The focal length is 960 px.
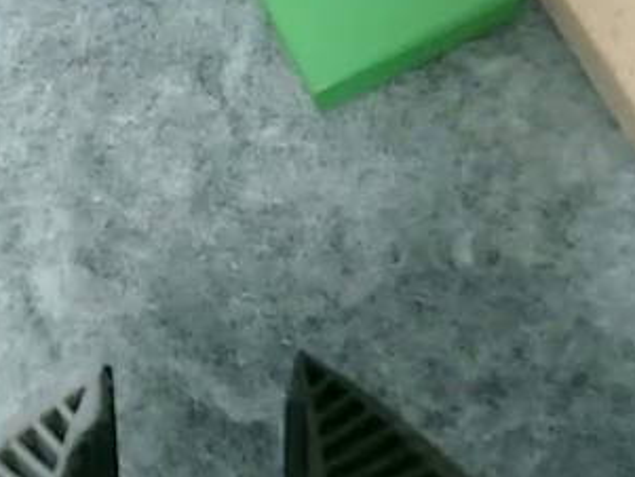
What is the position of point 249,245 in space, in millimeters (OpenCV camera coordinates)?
(-10, 1, 148)

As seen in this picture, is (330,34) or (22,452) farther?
(330,34)

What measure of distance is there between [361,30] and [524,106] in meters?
0.026

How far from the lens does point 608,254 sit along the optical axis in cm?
14.2

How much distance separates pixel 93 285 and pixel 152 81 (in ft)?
0.116

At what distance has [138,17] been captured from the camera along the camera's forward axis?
160 mm

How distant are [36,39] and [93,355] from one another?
56 mm

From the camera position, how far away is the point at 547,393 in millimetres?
140

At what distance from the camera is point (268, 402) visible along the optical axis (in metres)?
0.144

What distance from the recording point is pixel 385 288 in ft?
0.467

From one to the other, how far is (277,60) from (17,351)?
63 mm

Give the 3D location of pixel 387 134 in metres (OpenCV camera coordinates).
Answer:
(0.010, -0.016, 0.147)

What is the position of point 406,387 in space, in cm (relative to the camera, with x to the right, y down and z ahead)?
(1.3, 2.2, 14.3)

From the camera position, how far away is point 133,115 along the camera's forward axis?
15.6 cm

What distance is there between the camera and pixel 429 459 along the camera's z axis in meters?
0.106

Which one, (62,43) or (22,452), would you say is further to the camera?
(62,43)

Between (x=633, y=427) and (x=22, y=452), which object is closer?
(x=22, y=452)

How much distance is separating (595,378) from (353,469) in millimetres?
47

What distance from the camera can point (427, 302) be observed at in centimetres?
14.2

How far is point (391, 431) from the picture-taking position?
0.362 feet

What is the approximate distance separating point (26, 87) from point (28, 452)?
75 millimetres
